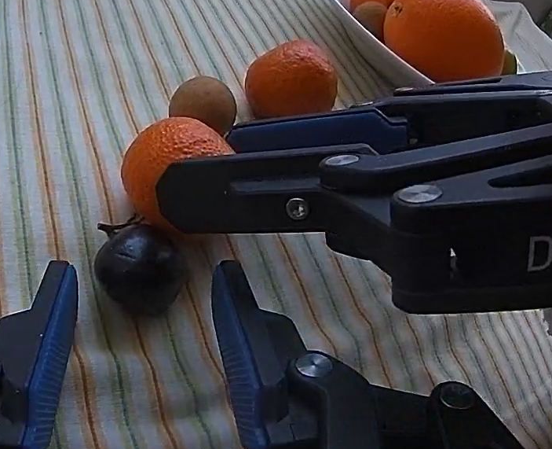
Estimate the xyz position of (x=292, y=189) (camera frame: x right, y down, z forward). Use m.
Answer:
(0.003, -0.007, 0.100)

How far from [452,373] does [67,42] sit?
8.05 inches

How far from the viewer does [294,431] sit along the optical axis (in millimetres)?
73

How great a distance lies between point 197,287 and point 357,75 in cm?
16.7

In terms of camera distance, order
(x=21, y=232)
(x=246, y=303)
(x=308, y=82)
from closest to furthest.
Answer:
(x=246, y=303) → (x=21, y=232) → (x=308, y=82)

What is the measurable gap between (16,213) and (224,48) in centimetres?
13.7

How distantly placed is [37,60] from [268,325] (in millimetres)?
143

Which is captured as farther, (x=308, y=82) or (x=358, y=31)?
(x=358, y=31)

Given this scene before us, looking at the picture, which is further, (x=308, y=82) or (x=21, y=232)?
(x=308, y=82)

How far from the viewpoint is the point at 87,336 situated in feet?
0.388

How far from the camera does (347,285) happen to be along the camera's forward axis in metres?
0.166

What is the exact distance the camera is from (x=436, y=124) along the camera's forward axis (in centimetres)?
14.3

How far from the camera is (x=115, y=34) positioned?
0.644 ft

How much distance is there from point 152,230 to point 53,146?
5.3 centimetres

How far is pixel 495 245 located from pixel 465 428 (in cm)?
3.0

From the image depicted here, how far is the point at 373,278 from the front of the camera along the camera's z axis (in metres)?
0.172

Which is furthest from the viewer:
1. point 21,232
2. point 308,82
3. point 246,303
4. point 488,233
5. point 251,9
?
point 251,9

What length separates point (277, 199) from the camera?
102 mm

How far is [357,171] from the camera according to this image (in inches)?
3.51

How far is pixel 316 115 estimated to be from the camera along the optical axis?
0.148 metres

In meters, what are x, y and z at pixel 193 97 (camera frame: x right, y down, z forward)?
(-0.029, -0.045, 0.165)

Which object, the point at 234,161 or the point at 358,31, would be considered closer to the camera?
the point at 234,161

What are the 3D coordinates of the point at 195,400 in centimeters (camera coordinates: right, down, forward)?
(-1.9, 4.7, 12.0)
